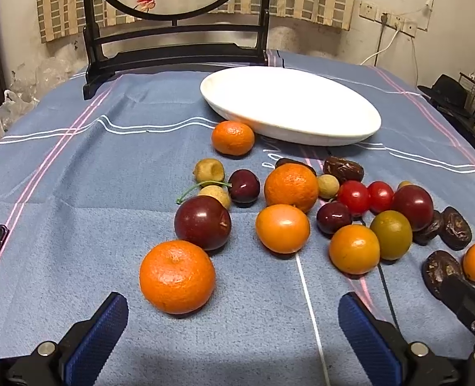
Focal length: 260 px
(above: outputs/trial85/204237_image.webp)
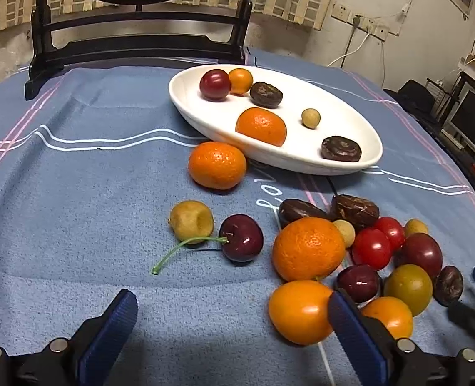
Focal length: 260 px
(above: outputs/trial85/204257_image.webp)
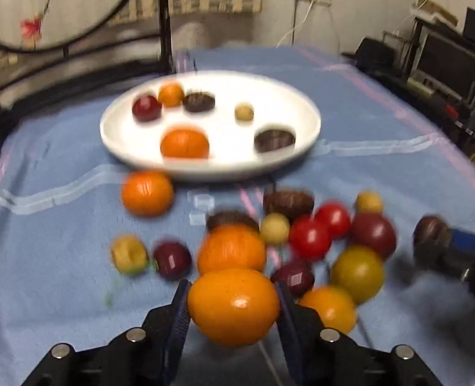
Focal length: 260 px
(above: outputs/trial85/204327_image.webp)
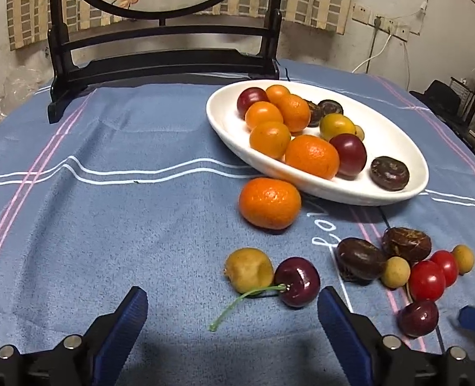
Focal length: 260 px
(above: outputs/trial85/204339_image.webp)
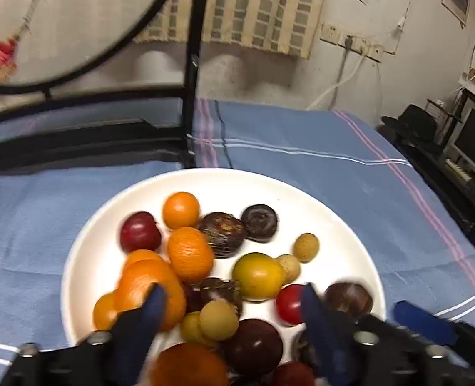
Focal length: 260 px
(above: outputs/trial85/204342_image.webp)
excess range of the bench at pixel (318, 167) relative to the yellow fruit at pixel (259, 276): 21.1 cm
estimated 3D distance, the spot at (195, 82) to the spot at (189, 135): 6.2 cm
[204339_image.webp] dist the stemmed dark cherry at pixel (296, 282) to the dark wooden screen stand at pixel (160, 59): 37.4 cm
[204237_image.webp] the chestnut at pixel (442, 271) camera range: 15.2 cm
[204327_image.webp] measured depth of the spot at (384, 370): 5.7 cm
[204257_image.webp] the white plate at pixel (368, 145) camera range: 27.6 cm
